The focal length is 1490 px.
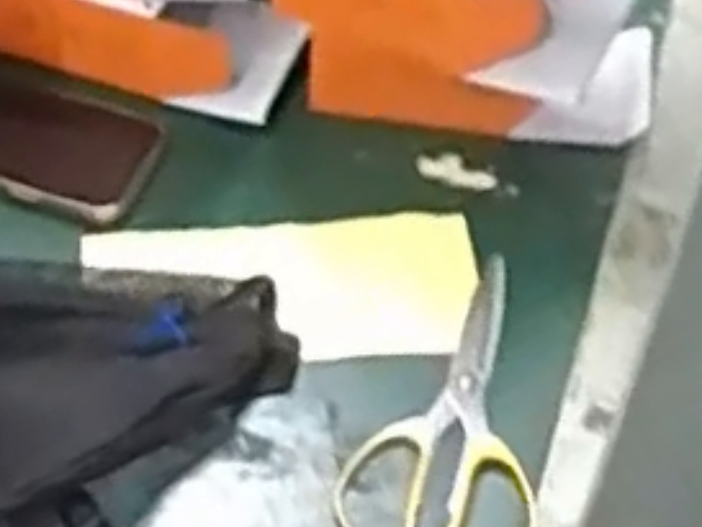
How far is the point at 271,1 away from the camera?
0.810 m

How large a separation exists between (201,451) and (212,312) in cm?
6.7

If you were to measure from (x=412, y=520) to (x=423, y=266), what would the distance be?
6.52 inches

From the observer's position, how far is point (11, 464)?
642 mm

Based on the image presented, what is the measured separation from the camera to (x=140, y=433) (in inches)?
25.69

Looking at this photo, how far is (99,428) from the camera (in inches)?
25.85

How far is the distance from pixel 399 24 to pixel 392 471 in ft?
0.748

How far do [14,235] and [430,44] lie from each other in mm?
239

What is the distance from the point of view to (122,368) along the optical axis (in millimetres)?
685

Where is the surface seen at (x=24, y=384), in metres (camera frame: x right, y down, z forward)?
(-0.150, 0.055, 0.676)

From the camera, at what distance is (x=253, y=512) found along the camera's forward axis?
0.673 m

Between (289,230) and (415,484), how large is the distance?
16.5cm

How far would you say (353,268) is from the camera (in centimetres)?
79.5

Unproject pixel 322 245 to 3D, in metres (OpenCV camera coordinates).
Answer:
(-0.016, -0.010, 0.793)

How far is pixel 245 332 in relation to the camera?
0.709 m

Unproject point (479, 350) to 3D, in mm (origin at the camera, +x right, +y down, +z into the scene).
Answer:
(62, 42, 730)

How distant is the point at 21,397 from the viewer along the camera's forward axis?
671 mm
